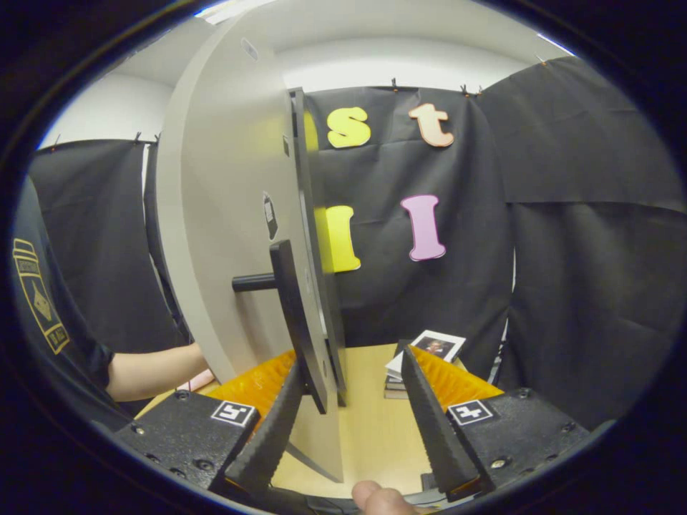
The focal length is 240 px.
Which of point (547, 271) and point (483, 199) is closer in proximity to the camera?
point (547, 271)

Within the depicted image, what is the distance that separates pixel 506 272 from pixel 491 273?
0.240 ft

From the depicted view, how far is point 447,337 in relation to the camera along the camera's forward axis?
0.709 m

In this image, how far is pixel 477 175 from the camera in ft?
2.336

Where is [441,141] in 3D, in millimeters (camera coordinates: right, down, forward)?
(365, -501, 705)

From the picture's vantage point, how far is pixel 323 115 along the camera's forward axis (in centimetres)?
72.8

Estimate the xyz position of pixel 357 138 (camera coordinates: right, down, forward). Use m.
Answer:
(0.048, -0.503, 0.748)

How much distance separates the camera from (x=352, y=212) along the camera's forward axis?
81.9 centimetres

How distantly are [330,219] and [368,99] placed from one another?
1.910 ft

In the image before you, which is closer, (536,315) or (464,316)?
(536,315)

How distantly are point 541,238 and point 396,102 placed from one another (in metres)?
0.793

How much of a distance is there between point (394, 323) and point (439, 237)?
0.429 meters

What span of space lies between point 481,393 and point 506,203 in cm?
90.9

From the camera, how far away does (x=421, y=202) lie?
2.543 feet

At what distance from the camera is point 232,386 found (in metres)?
0.089

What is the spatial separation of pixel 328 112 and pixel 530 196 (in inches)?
32.30

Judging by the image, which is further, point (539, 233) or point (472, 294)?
point (472, 294)

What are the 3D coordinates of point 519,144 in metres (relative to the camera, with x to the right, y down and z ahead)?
(0.605, -0.458, 0.525)

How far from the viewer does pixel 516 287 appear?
2.464 ft

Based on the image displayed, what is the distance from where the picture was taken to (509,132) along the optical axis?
54.1cm

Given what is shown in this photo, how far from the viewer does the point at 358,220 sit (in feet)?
2.701
